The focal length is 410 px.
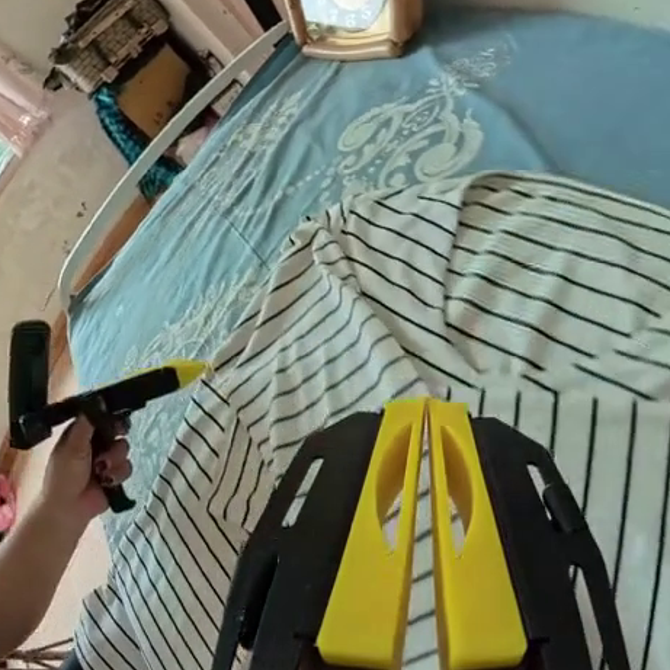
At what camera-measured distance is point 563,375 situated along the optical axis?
0.818 ft

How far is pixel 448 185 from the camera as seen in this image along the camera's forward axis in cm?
40.0

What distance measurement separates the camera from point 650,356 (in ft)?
0.720

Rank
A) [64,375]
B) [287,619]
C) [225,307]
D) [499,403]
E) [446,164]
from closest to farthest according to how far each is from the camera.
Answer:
[287,619] → [499,403] → [446,164] → [225,307] → [64,375]

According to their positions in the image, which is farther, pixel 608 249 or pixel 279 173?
pixel 279 173

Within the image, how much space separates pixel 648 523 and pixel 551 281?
19.4 cm

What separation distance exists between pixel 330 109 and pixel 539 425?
0.621 metres

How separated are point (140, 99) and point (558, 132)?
91.23 inches

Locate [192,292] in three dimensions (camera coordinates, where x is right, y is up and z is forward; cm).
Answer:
(-21.8, 6.9, 62.3)

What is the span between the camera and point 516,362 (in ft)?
0.907

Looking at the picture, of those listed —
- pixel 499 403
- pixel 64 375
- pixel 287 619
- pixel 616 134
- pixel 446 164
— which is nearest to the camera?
pixel 287 619

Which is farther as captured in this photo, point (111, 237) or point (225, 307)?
point (111, 237)

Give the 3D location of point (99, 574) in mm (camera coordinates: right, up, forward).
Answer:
(-1158, -1020, 1550)

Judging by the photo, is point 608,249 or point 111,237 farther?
point 111,237

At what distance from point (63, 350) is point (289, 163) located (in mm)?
3218

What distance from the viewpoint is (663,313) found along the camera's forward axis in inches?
8.96

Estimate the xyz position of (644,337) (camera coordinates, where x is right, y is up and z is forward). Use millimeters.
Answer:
(209, 7, 229)

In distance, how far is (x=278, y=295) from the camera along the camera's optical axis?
0.462m

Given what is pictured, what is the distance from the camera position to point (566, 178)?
0.326 meters

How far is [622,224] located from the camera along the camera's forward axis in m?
0.274

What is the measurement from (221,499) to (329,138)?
1.696 feet

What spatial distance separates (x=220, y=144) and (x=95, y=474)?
762 millimetres

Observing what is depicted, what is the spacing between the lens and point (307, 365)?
0.389 m
